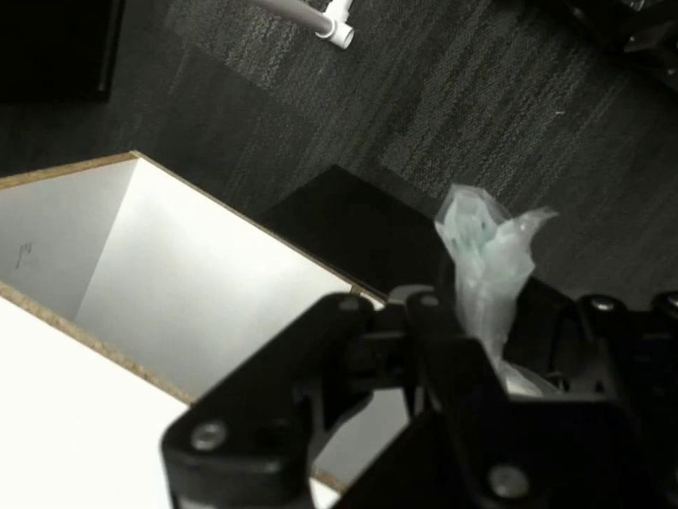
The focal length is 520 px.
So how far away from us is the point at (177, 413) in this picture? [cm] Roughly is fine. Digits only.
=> 33
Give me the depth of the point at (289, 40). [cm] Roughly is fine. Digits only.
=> 103
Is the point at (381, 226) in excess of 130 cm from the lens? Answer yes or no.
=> no
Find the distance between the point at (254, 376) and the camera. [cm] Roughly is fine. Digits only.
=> 10
